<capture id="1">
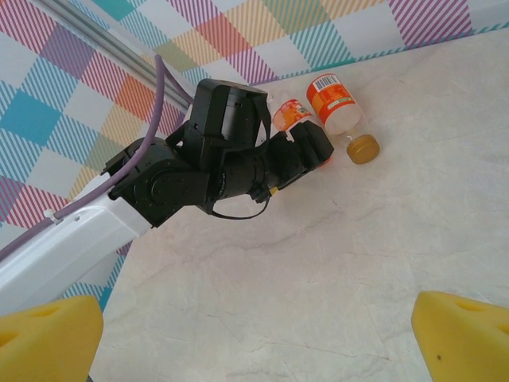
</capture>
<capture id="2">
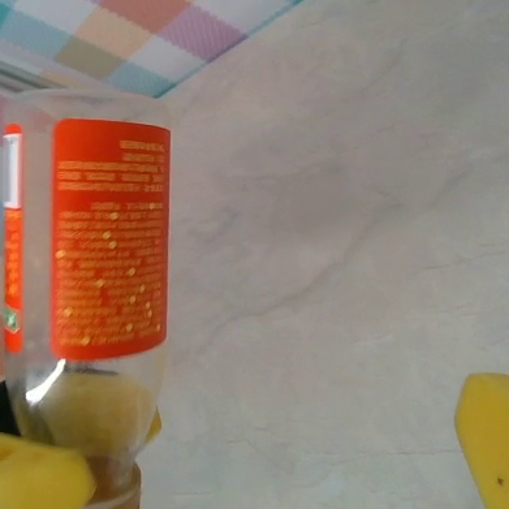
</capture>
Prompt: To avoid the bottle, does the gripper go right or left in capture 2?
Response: right

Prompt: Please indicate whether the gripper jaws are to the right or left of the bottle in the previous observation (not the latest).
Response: left

